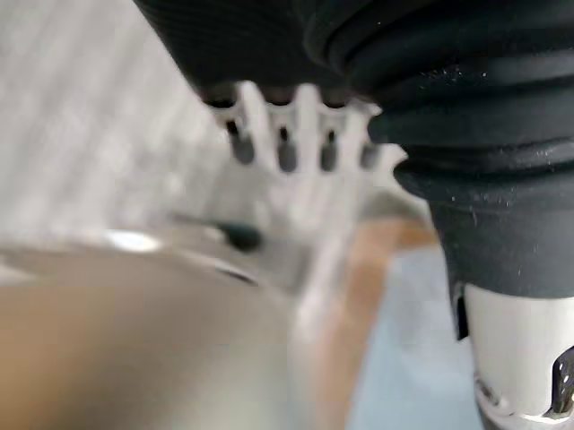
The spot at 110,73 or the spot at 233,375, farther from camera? the spot at 110,73
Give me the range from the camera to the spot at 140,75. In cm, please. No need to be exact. around 52cm
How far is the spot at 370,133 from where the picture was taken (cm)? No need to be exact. around 8cm
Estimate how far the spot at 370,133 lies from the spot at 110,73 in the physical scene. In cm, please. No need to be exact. around 62cm
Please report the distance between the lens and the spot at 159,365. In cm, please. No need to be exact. around 14cm
